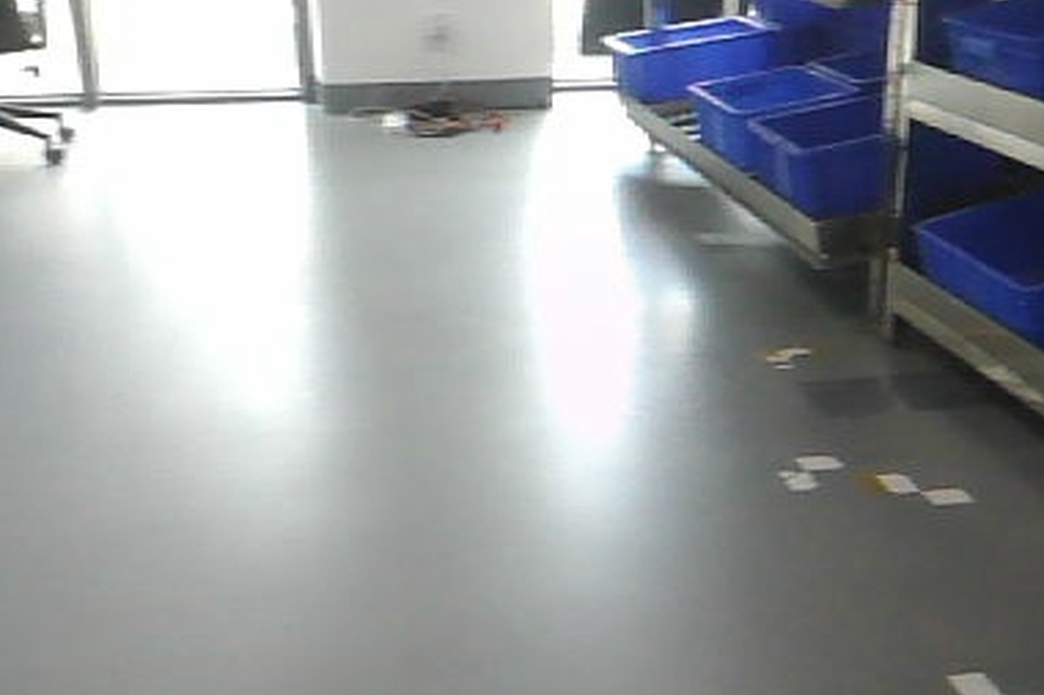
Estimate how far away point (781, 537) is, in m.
2.06
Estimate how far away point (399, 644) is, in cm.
180.5
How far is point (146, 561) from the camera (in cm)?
200.5
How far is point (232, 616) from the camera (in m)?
1.86
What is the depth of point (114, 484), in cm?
225.5
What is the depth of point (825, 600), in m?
1.87
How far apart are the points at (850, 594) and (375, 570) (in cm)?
68.8
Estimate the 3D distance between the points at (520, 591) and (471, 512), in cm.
23.9
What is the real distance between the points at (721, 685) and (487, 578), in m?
0.42
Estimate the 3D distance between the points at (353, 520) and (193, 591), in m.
0.30
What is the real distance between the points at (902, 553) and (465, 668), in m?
0.72
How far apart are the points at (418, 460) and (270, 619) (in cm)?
54.5
